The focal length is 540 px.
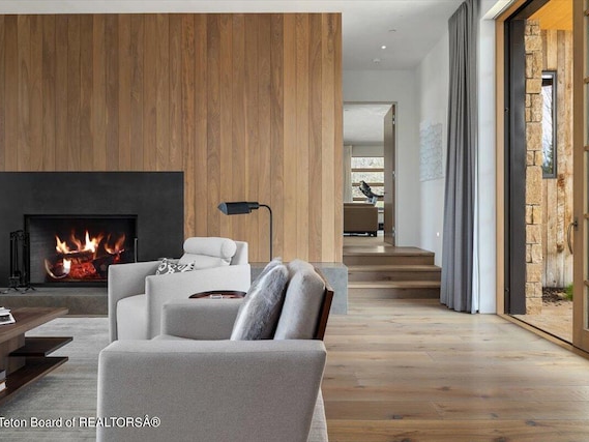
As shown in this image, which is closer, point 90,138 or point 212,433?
point 212,433

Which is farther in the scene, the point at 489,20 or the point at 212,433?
the point at 489,20

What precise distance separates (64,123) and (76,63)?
63 centimetres

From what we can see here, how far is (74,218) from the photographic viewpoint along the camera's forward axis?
5.59m

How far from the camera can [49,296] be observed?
16.8 feet

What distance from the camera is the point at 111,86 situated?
5559mm

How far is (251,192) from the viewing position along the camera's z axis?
5.65 meters

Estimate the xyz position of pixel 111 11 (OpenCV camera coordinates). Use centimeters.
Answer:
(-189, -215, 548)

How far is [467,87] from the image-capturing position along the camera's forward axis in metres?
5.45

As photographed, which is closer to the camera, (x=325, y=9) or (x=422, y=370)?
(x=422, y=370)

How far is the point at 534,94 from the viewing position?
5301mm

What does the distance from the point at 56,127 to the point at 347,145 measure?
11.9m

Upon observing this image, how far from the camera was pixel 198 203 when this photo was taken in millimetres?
5642

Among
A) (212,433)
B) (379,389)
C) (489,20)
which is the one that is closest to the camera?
(212,433)

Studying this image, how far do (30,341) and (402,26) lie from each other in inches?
198

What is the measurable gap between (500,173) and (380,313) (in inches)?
71.1

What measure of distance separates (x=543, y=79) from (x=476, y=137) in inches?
71.0

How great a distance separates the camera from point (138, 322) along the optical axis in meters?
3.56

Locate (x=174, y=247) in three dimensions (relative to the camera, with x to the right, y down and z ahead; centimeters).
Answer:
(-126, 28, 560)

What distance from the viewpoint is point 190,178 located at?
222 inches

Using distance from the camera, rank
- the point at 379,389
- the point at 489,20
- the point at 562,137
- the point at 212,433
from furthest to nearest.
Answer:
the point at 562,137 > the point at 489,20 > the point at 379,389 > the point at 212,433

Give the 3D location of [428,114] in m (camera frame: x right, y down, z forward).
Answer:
(1.84, -1.47, 7.41)

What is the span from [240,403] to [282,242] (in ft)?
13.3
